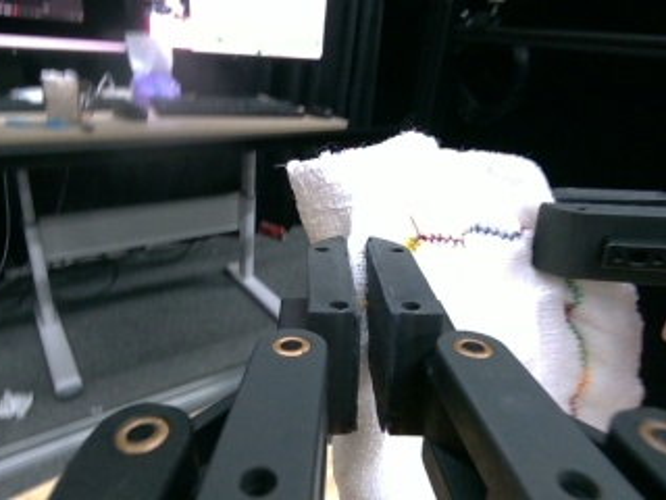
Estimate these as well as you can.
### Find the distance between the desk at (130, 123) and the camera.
Close to 1.12 metres.

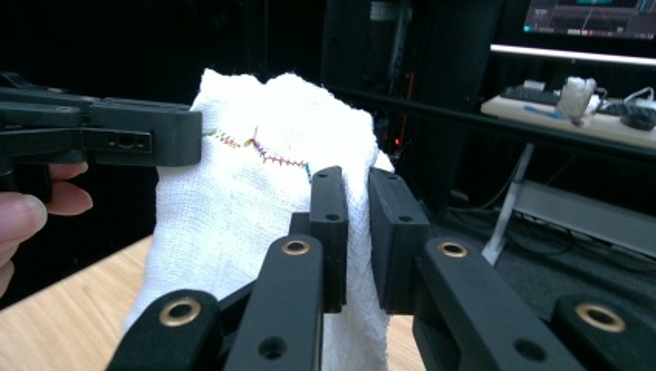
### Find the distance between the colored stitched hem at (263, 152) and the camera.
Close to 0.13 metres.

